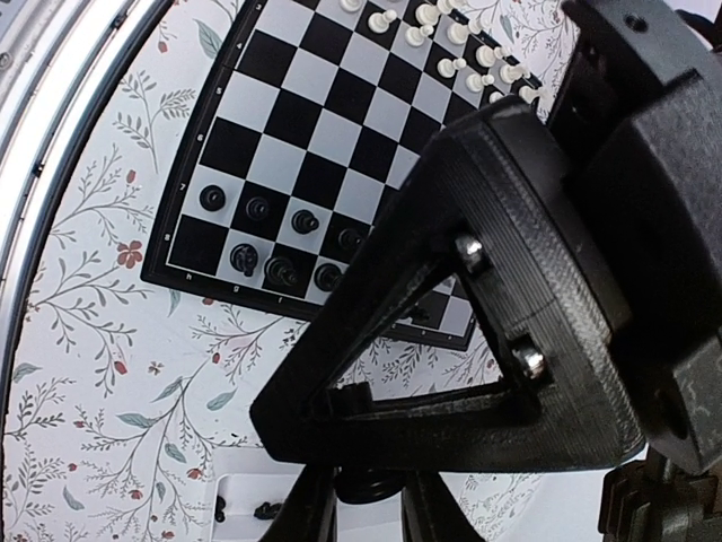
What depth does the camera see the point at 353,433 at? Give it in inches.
The depth is 2.9 in.
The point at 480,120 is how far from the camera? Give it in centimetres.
Its depth is about 5.7 cm.
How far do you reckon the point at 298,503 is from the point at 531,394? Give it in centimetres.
~4.8 cm
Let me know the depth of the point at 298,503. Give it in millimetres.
Approximately 65 mm.
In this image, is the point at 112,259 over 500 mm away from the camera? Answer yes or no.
No.
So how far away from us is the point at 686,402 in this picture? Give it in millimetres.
The depth is 35 mm.
